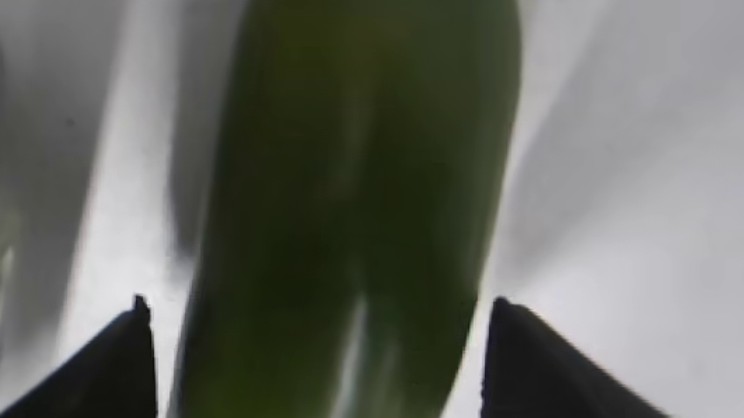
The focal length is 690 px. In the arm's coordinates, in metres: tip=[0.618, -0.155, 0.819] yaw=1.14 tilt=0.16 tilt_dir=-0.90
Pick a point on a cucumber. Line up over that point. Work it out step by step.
Cucumber: pixel (370, 111)
Where the gripper would land: (319, 353)
Offset right in the picture ≈ 0.006 m
Offset up in the picture ≈ 0.053 m
Picture right, in the arm's axes = (cos(yaw), sin(yaw)) = (cos(1.14), sin(1.14)) = (0.418, 0.909)
Picture up, in the arm's axes = (-sin(yaw), cos(yaw)) = (-0.909, 0.418)
Move = offset right × picture right + offset up × picture up = 0.006 × (0.418, 0.909) + 0.053 × (-0.909, 0.418) = (-0.046, 0.028) m
Target = tip + move = (0.618, -0.155) + (-0.046, 0.028) = (0.572, -0.127) m
Distance to move = √((-0.046)² + 0.028²) = 0.054 m
Lined up before moving (within 0.02 m)? 0.054 ≥ 0.02, so no
